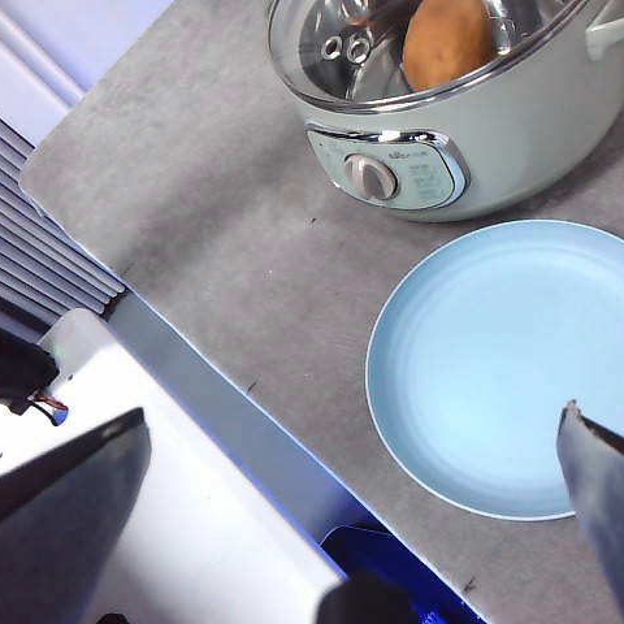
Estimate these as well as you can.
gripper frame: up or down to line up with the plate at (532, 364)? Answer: Down.
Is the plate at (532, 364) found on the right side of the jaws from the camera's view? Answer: Yes.
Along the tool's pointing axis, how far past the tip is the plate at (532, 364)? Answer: 225 mm.
